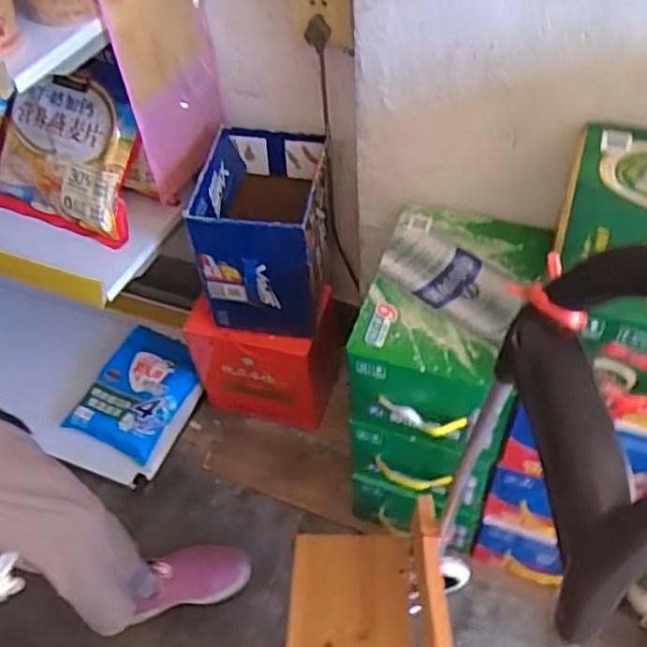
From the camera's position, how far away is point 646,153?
0.729m

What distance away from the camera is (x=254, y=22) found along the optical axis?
3.168 ft

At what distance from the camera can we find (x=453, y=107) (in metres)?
0.822

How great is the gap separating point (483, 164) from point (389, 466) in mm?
466

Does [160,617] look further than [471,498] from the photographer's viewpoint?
Yes

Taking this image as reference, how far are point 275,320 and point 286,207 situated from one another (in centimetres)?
20.4

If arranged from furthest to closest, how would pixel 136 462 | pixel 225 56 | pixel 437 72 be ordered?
1. pixel 136 462
2. pixel 225 56
3. pixel 437 72

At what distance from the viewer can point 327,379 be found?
1488 millimetres

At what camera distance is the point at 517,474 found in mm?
904

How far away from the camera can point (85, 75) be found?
103.5cm

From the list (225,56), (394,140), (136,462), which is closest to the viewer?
(394,140)

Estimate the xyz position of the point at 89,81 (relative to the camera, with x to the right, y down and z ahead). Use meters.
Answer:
(-0.371, -0.383, 1.022)

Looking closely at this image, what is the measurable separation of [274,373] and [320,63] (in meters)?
0.541

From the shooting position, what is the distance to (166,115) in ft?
3.326

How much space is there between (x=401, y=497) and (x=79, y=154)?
0.765 meters

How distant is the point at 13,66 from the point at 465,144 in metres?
0.554

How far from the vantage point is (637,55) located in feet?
2.201

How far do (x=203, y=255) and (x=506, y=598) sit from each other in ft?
2.522

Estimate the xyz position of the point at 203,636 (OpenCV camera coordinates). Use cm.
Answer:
(-20.4, 53.0, 112.7)

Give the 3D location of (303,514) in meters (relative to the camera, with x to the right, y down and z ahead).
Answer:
(-0.038, 0.361, 1.256)

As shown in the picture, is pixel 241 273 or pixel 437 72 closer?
pixel 437 72

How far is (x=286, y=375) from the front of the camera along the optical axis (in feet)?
3.935
